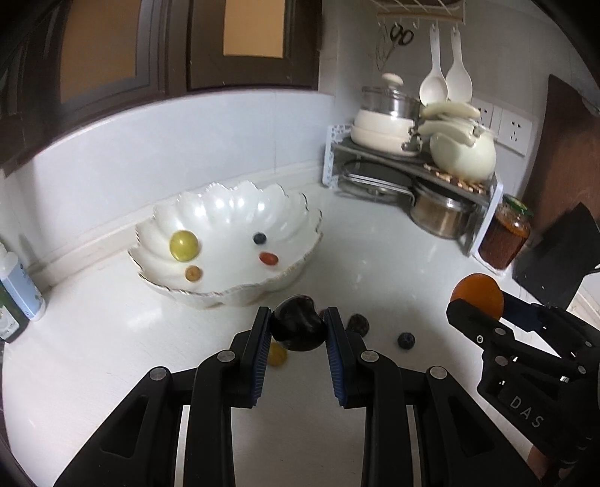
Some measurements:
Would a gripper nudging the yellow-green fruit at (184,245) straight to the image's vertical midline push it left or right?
right
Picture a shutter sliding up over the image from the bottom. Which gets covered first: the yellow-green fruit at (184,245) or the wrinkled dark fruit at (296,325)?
the wrinkled dark fruit
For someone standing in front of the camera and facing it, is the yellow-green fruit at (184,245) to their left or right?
right
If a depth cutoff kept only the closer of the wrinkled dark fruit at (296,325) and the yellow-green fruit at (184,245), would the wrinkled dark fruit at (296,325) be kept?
yes
